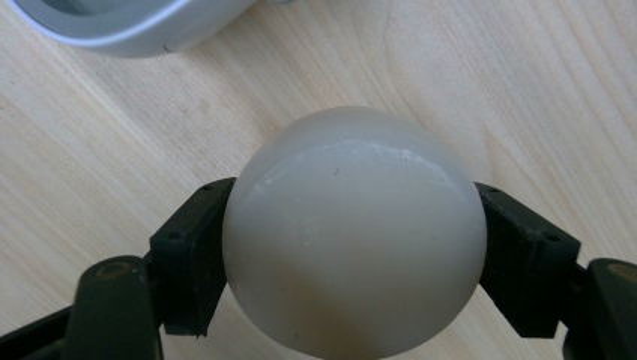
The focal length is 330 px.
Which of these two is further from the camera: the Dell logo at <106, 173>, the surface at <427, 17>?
Not visible
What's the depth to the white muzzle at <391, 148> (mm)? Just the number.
White muzzle not visible
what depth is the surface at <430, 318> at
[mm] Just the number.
79
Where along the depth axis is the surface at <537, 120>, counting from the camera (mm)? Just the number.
146
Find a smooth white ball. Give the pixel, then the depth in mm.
<353, 231>, 72 mm
